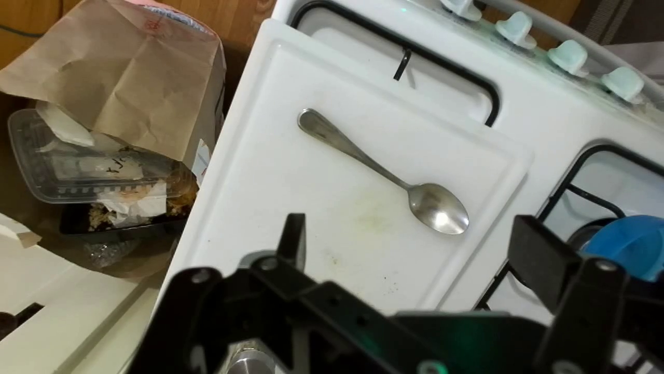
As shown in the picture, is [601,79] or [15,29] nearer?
[601,79]

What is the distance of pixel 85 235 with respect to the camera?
65.0cm

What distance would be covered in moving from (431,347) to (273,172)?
0.318 meters

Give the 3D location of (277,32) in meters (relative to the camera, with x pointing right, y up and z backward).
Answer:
(-0.050, 0.139, -0.339)

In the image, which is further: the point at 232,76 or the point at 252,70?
the point at 232,76

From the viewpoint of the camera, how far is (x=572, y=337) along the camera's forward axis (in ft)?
0.254

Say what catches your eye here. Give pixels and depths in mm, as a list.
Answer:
- blue plastic bowl (625,246): 377 mm
- metal spoon (385,170): 369 mm
- black stove grate (562,186): 411 mm
- white cutting board (270,208): 391 mm

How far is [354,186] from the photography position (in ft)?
1.244

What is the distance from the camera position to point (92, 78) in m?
0.519

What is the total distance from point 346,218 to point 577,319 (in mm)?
309

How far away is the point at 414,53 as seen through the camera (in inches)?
14.87

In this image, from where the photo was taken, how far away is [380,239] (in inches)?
15.64

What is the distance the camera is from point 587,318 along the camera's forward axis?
3.37 inches

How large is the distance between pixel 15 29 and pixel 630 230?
49.57 inches

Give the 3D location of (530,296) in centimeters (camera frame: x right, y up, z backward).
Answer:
(25.3, -13.9, -49.1)

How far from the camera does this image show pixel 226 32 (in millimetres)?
1032

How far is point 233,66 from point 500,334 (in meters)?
1.046

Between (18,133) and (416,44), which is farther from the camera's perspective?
(18,133)
